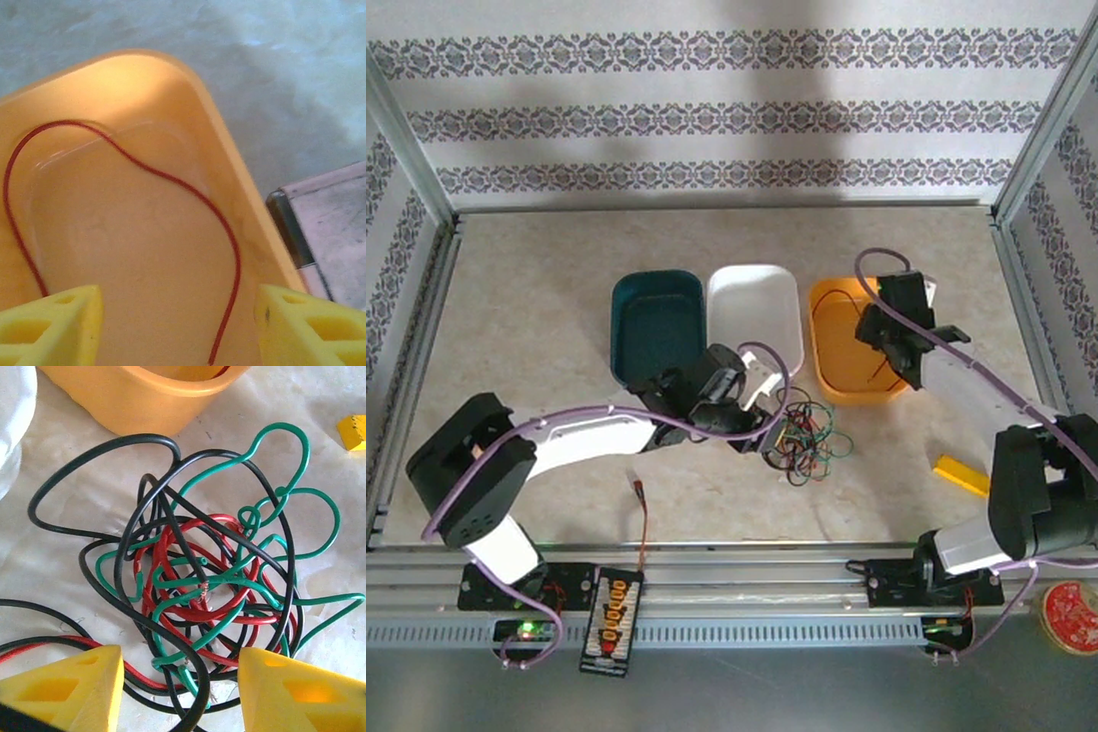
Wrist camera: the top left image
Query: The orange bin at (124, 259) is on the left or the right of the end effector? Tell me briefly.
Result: It's left for the orange bin at (124, 259).
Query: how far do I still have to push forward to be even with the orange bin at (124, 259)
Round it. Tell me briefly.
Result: Approximately 9 centimetres.
